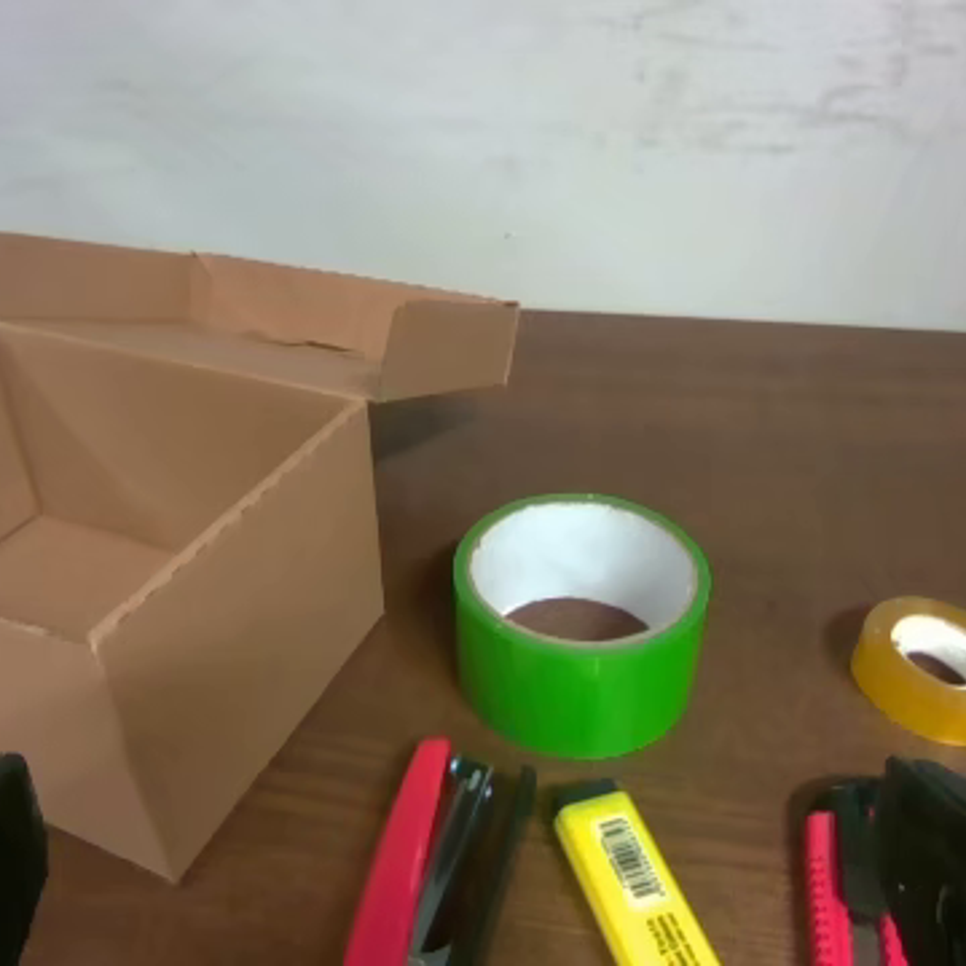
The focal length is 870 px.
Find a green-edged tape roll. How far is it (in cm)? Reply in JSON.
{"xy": [583, 699], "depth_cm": 28.0}
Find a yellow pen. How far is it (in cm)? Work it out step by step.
Pixel: (648, 924)
Opposite edges: (592, 900), (664, 864)
Apparent size = sqrt((664 - 592)**2 + (900 - 864)**2) = 80 px
Real size ~ 2.3 cm
Distance = focal length * real size / apparent size = 870 * 2.3 / 80 = 25.0 cm
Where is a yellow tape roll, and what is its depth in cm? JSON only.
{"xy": [940, 669], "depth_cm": 32.0}
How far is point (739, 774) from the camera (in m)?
0.291
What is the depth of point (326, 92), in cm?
56.8
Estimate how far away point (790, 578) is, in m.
0.374
